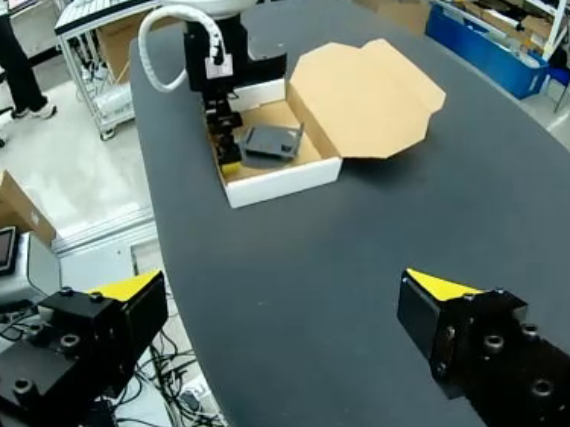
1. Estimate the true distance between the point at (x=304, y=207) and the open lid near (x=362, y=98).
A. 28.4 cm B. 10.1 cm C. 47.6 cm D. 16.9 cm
D
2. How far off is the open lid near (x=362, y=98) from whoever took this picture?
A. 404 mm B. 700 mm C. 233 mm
A
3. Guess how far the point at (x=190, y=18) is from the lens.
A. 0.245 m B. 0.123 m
A
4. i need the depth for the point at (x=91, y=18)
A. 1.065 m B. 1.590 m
A
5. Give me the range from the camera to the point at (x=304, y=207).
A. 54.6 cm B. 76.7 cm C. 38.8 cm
C
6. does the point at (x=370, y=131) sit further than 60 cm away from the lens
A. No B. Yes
A
